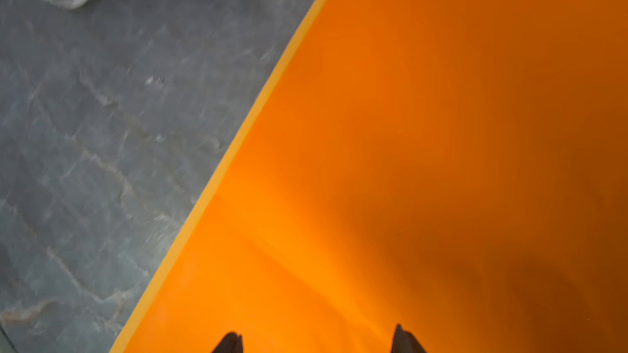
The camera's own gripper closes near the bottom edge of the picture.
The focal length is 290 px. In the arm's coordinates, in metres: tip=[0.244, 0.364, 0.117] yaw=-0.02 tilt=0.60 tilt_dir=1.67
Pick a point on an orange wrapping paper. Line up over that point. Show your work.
Orange wrapping paper: pixel (471, 176)
Going straight down, the gripper lands at: (324, 283)
Error right in the image ≈ 0.101 m
Error up in the image ≈ 0.067 m
Image right, in the arm's axes = (cos(yaw), sin(yaw)) = (cos(-0.02), sin(-0.02)) = (1.000, -0.020)
Image up, in the arm's axes = (-sin(yaw), cos(yaw)) = (0.020, 1.000)
Move = error right × image right + error up × image up = 0.101 × (1.000, -0.020) + 0.067 × (0.020, 1.000) = (0.102, 0.065) m
New position = tip + move = (0.244, 0.364) + (0.102, 0.065) = (0.346, 0.429) m
Distance to move = √(0.102² + 0.065²) = 0.121 m
Lined up to begin with (within 0.02 m)? 0.121 ≥ 0.02, so no
